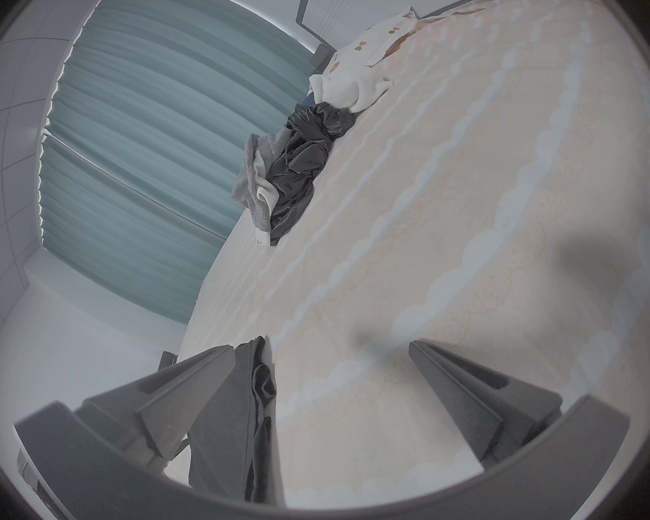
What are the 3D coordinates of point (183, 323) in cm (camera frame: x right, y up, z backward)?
(-197.2, -91.0, -223.2)

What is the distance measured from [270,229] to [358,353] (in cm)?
26.4

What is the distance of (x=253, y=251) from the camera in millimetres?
452

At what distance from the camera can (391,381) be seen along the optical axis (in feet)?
0.307

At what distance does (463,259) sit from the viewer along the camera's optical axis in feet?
0.302

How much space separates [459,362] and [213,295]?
31.36 inches

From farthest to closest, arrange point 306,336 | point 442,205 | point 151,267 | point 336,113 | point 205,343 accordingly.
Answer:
point 151,267
point 205,343
point 336,113
point 306,336
point 442,205

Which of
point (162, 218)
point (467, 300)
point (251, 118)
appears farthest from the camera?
point (162, 218)

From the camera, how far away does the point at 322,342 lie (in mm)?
148

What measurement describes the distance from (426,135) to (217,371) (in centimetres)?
23.9

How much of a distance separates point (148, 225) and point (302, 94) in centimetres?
180.1

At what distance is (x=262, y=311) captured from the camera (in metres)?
0.260

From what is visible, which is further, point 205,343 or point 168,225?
point 168,225

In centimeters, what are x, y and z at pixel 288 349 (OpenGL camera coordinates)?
(-3.6, -8.9, -17.8)

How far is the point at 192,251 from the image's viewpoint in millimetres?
1685

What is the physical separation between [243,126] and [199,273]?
1544 millimetres

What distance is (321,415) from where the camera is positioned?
11.4cm

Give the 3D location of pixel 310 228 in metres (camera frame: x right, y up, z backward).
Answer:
(-0.020, 0.043, -0.258)

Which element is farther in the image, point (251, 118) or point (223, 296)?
point (251, 118)

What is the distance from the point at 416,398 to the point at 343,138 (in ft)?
1.276

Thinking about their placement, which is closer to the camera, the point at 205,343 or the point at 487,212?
the point at 487,212

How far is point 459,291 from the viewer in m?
0.088

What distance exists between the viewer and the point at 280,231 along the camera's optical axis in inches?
12.66
